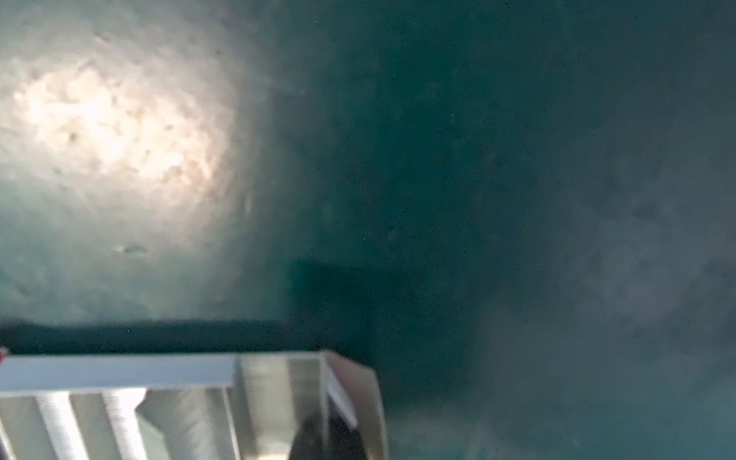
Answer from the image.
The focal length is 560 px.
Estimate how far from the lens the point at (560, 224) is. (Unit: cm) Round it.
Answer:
8 centimeters
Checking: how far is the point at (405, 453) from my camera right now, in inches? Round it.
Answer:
4 inches
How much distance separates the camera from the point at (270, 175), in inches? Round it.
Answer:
3 inches
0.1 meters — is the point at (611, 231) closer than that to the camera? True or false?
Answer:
True
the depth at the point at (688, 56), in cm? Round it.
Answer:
7 centimeters
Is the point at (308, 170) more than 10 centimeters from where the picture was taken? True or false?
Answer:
False
